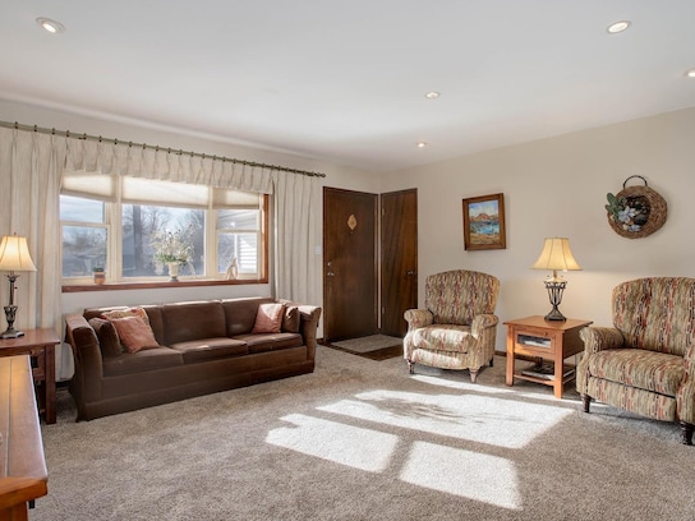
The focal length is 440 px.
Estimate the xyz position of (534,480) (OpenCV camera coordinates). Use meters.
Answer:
(0.98, 1.15, 2.24)

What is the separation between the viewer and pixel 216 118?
13.8 feet

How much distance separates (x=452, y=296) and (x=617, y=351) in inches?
71.3

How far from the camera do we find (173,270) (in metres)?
4.65

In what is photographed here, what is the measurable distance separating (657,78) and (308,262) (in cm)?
400

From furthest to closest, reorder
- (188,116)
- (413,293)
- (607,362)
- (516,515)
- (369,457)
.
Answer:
(413,293), (188,116), (607,362), (369,457), (516,515)

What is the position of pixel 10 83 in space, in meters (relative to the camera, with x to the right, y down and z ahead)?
(-2.54, -1.34, 3.44)

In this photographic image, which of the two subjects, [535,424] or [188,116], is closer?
[535,424]

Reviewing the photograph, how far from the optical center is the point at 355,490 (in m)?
2.19

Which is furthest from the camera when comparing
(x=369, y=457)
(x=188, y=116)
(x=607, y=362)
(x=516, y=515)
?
(x=188, y=116)

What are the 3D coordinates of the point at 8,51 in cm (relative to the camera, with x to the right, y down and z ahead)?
(-217, -134, 293)

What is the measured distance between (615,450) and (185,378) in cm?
316

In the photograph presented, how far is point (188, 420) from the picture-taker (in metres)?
3.20

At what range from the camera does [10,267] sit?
3.32 meters

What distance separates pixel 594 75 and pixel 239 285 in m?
3.99

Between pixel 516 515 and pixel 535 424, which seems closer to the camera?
pixel 516 515

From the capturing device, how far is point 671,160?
12.4 feet

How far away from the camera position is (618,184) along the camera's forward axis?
411 centimetres

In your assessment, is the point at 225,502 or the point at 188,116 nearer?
the point at 225,502

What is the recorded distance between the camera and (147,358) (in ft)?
11.5

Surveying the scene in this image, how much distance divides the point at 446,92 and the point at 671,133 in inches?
84.6

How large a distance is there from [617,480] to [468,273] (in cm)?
271

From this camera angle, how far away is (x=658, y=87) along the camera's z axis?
3.27 meters
